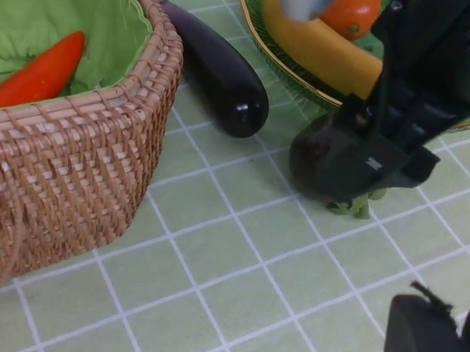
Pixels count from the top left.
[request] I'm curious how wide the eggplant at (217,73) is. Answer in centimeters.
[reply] 3.7
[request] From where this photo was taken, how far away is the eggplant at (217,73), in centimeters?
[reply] 46.4
